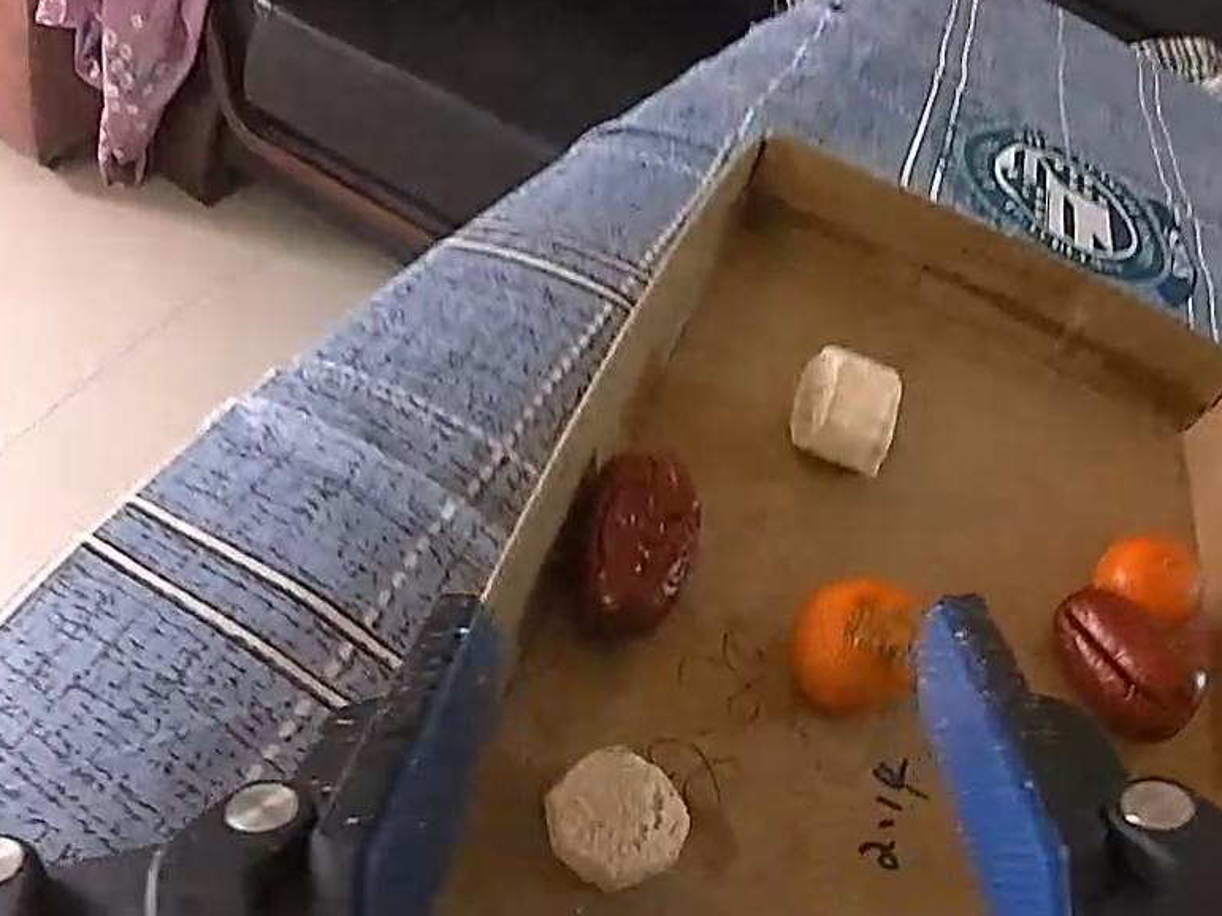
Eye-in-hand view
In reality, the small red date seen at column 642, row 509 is 2.6 centimeters wide.
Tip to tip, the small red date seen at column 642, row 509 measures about 4.2 centimeters.
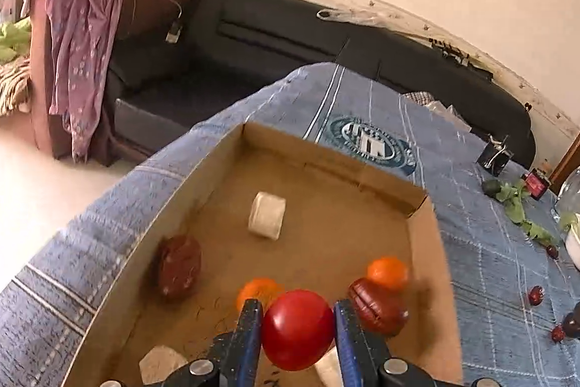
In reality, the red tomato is 2.7 centimeters wide.
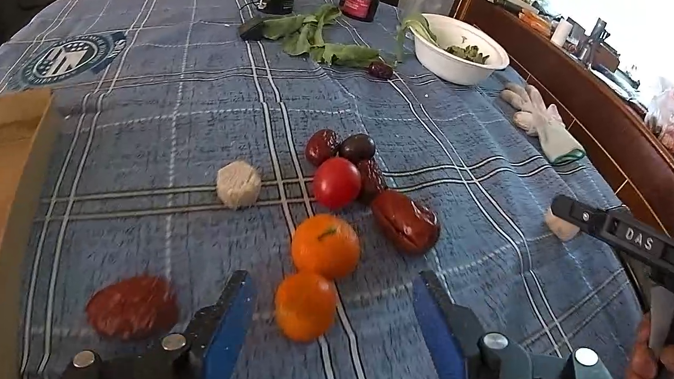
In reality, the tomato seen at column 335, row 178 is 3.1 centimeters wide.
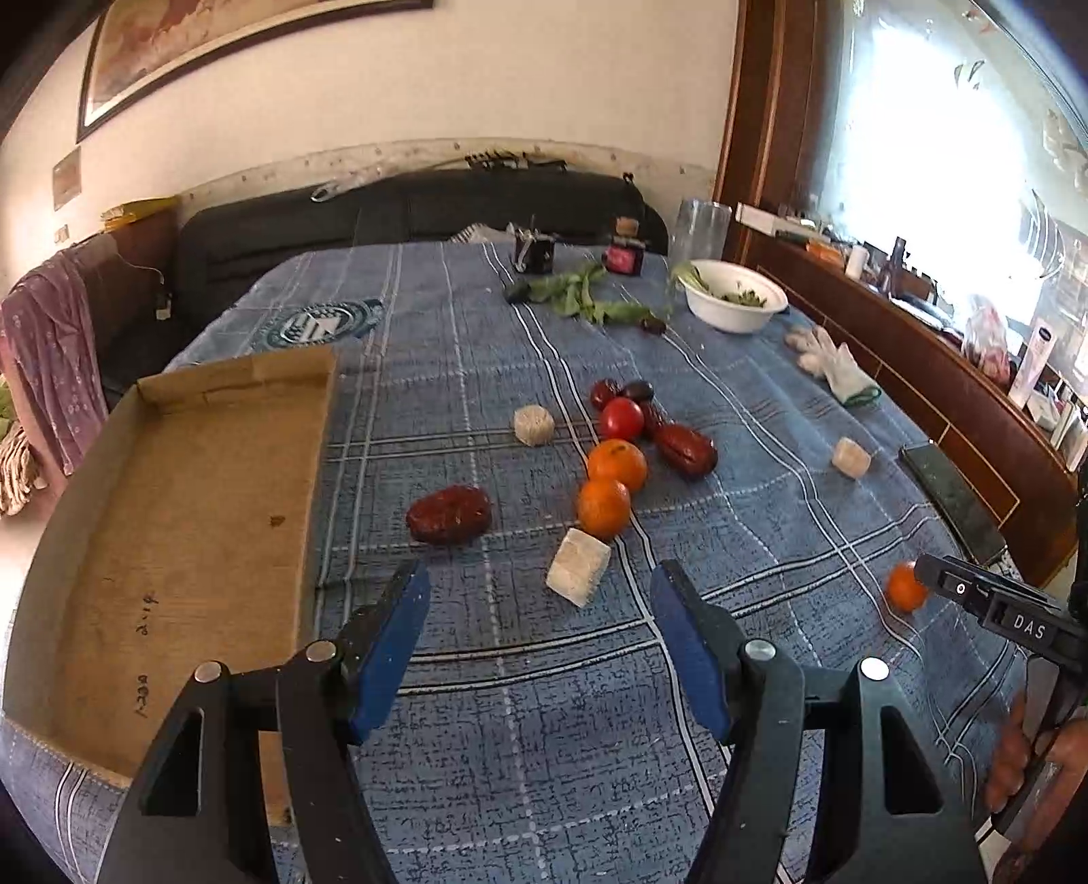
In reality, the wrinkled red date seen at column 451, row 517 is 2.8 centimeters wide.
